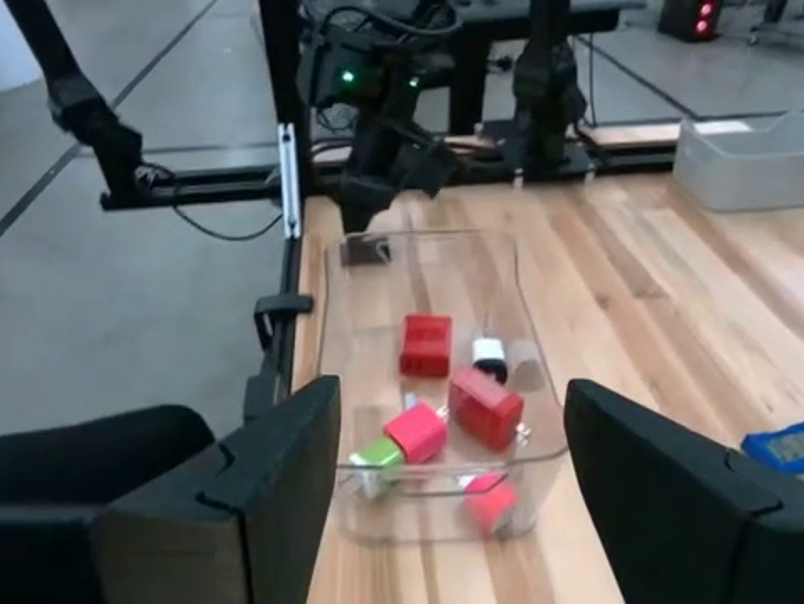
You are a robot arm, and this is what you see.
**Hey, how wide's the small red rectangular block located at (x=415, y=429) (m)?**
0.038m

